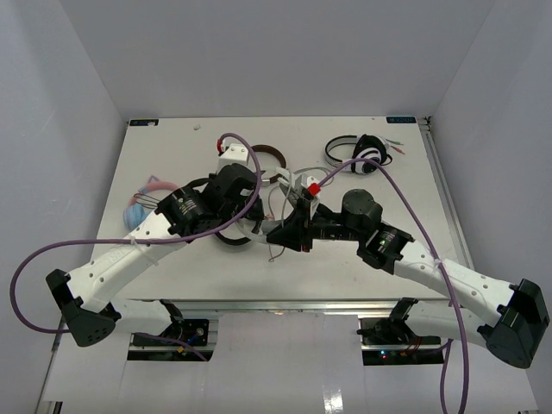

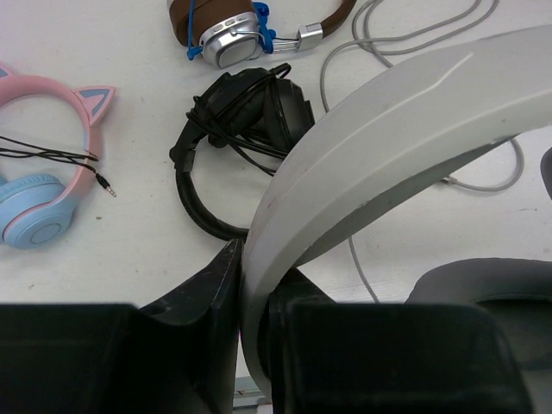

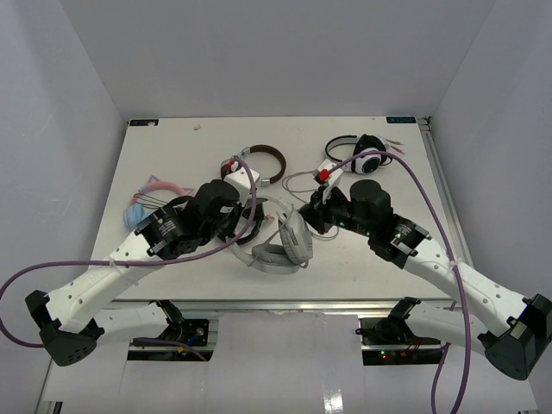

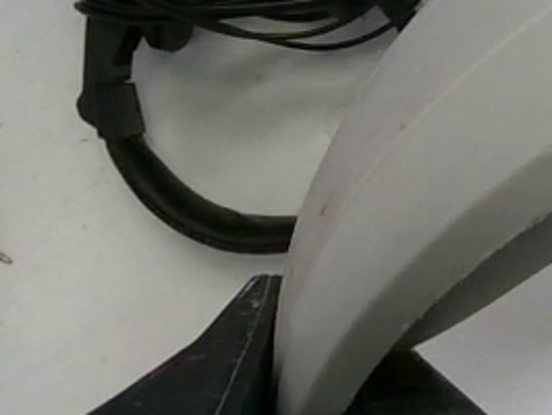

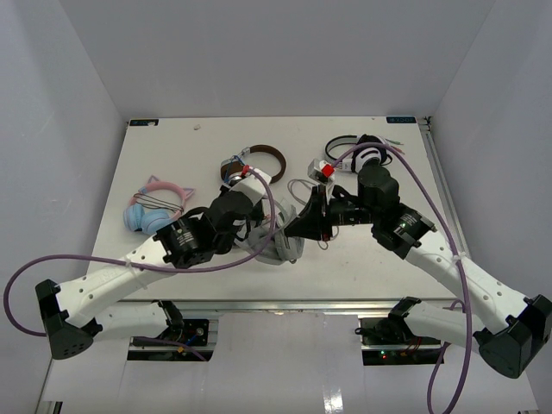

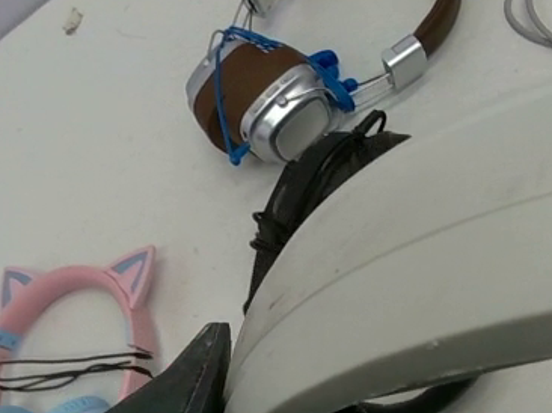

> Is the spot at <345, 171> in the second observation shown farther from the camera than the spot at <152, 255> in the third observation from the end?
No.
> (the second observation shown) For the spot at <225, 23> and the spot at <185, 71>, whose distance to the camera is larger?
spot at <185, 71>
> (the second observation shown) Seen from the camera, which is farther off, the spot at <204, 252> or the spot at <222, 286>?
spot at <204, 252>
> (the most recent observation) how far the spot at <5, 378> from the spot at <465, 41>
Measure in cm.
43.6
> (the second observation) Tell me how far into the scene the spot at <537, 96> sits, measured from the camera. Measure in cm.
6.0
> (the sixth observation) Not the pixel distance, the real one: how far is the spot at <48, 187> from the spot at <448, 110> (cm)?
37.2
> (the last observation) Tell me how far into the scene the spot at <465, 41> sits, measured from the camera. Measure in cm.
42.5
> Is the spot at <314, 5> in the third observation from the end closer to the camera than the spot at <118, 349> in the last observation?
Yes.
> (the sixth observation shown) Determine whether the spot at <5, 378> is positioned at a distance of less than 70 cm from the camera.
Yes.
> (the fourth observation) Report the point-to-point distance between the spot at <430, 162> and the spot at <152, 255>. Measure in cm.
33.6
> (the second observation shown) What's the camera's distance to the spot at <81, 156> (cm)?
37.0
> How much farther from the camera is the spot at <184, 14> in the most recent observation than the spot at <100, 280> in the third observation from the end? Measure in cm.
14.1
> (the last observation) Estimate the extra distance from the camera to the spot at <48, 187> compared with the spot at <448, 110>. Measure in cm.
15.4
